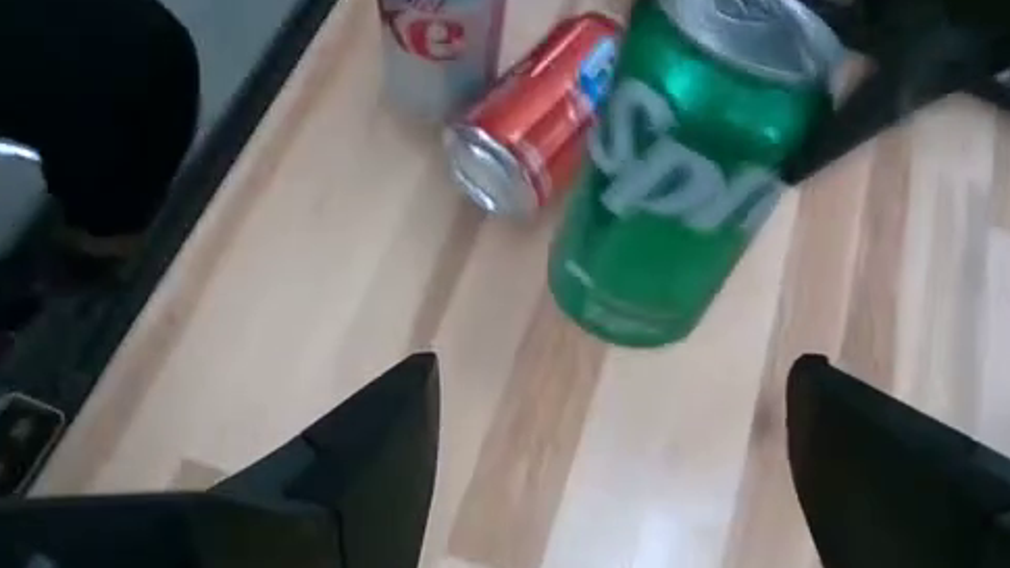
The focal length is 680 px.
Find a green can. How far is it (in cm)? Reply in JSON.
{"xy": [729, 57], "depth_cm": 17.9}
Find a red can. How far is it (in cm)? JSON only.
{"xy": [517, 136], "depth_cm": 34.7}
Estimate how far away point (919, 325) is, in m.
0.414
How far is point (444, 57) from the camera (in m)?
0.344
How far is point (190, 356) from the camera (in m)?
0.335
